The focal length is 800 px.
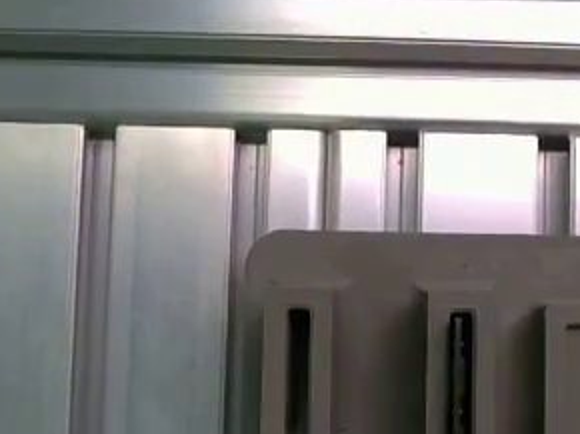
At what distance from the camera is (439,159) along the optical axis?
20.4 cm

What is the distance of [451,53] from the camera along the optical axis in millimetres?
208

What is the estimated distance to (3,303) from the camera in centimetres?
21.4

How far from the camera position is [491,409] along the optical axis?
16.9cm

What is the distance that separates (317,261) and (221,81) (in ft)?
0.179

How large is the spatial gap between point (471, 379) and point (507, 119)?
0.235 feet

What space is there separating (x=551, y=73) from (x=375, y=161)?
0.172ft

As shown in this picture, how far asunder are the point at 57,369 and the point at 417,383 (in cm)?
9.2

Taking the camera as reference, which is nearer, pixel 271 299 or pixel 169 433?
pixel 271 299

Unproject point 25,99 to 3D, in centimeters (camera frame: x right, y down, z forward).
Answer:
(-6.8, -3.1, 21.9)

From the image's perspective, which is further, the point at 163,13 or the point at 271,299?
the point at 163,13

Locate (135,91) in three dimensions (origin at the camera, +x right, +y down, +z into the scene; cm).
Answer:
(-4.0, -3.3, 21.6)

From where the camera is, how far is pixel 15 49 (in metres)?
0.223

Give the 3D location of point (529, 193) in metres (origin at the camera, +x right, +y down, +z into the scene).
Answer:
(0.062, -0.006, 0.200)

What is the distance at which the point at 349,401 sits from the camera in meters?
0.195

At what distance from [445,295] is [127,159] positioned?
3.63 inches

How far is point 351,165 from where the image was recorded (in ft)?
0.681

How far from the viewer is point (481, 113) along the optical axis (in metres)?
0.205

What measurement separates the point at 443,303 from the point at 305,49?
0.261ft

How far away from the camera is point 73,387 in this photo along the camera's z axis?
211 millimetres
